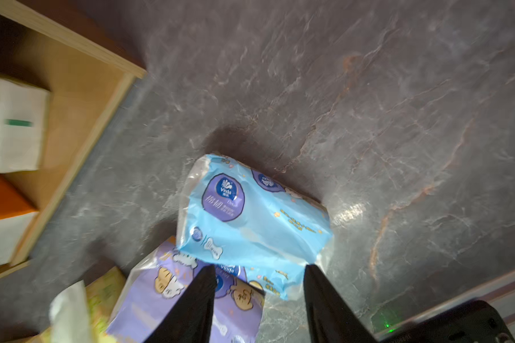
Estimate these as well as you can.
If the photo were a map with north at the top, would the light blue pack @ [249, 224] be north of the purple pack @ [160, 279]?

yes

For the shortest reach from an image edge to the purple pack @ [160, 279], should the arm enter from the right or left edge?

left

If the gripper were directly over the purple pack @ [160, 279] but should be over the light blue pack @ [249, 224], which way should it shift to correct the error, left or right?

right

